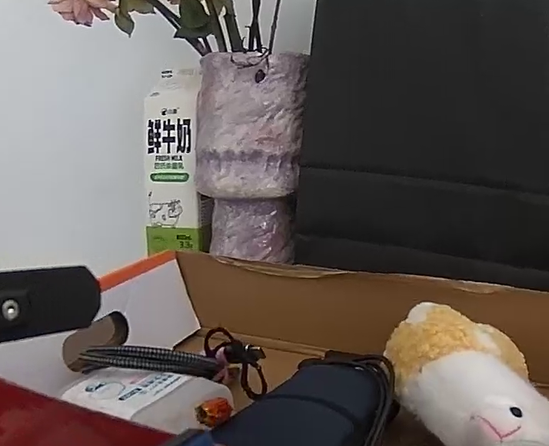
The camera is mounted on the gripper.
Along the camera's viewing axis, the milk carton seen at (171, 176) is 66.0cm out.
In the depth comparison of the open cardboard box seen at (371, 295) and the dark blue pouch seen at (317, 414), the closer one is the dark blue pouch.
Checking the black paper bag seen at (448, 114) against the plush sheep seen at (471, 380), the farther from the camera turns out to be the black paper bag.
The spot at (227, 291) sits 44.7cm from the camera.
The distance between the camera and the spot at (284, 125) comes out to 56.6cm.
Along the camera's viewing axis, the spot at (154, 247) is 68.5cm out.
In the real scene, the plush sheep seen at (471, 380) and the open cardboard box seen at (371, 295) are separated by 14.8cm, point to point.
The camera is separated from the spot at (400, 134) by 48.8cm.
